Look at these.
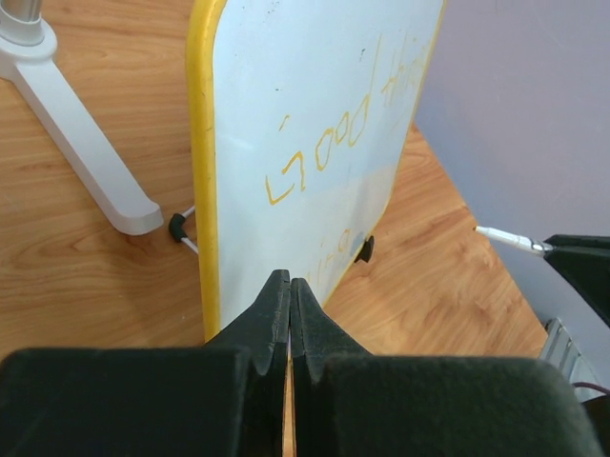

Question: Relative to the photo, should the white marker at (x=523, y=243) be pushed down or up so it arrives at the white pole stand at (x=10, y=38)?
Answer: up

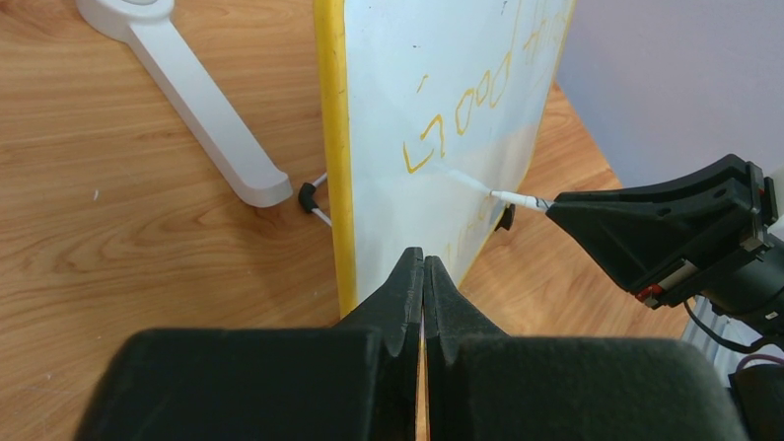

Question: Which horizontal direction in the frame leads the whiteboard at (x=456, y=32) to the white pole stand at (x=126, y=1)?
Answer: left

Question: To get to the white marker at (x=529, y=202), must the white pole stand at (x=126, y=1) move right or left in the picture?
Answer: right

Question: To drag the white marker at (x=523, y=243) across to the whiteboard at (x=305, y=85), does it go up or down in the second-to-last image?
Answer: up

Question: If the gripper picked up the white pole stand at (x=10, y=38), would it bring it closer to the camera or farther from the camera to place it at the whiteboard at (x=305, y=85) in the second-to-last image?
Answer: closer

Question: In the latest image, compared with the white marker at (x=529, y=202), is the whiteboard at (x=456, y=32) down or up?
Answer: up

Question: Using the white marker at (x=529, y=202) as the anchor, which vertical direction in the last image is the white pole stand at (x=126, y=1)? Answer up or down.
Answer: up

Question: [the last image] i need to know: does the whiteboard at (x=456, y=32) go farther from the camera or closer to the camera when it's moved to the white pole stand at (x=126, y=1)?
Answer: farther

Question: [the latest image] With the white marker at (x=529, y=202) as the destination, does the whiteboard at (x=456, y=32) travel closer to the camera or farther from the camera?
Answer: farther

